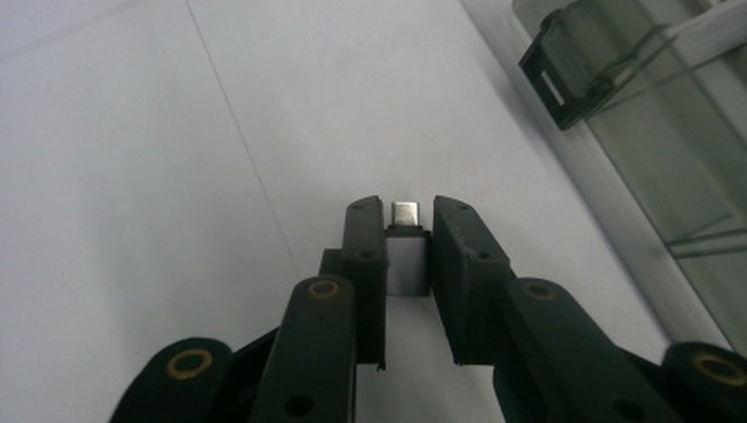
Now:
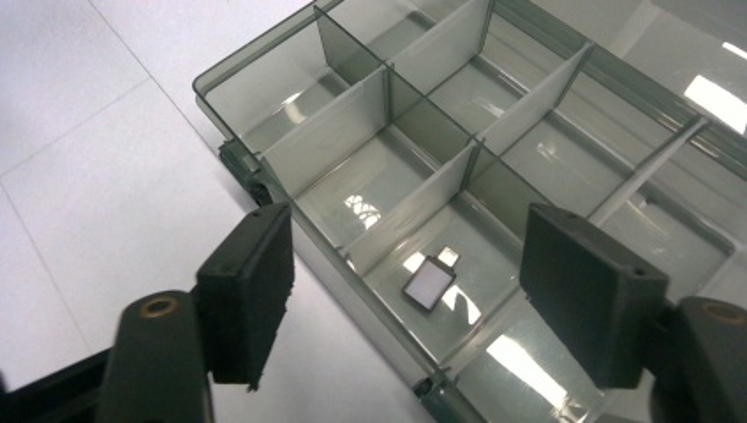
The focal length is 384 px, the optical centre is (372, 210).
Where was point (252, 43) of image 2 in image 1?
out of view
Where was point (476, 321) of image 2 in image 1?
out of view
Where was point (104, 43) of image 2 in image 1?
out of view
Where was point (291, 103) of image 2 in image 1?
out of view
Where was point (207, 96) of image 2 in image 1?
out of view
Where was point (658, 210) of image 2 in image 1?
out of view
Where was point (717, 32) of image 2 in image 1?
out of view
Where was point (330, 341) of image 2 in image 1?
[610, 321]
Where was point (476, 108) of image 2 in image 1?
out of view
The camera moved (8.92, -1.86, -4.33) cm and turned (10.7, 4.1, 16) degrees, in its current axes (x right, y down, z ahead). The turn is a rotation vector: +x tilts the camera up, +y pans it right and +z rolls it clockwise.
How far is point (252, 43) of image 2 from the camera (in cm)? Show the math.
Match in image 1: out of view, so can't triangulate
Estimated depth ≈ 16.0 cm
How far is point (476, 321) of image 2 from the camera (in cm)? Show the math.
Match in image 1: out of view, so can't triangulate
Estimated depth ≈ 15.4 cm
